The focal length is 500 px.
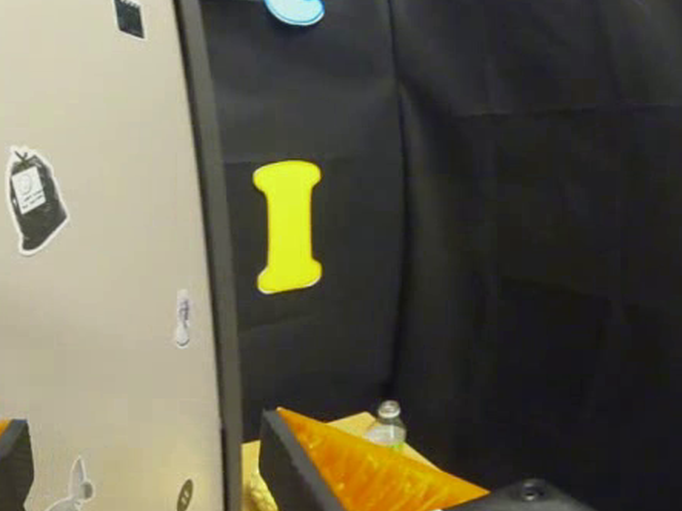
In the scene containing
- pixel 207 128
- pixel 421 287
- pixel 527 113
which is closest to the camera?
pixel 207 128

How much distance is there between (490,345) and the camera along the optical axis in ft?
3.916

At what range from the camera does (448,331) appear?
4.308 feet

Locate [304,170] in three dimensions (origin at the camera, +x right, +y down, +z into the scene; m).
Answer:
(-0.080, -0.221, 1.142)

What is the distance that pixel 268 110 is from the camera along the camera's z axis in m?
1.068

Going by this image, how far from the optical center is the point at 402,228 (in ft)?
4.342

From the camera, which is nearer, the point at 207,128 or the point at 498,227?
the point at 207,128

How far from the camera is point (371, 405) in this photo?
1.399 metres

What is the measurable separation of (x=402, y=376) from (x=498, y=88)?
879mm

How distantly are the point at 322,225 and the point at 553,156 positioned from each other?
56.5 cm

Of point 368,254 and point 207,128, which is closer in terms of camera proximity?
point 207,128

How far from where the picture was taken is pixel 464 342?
1.264 meters

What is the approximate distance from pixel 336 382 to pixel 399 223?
49.1 centimetres

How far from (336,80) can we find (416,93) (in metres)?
0.233

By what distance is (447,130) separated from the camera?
3.965 feet

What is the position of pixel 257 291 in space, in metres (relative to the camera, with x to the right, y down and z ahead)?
(-0.186, 0.094, 1.138)

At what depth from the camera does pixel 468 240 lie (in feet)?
4.018

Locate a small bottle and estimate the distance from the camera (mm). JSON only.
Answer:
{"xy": [388, 424], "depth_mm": 745}
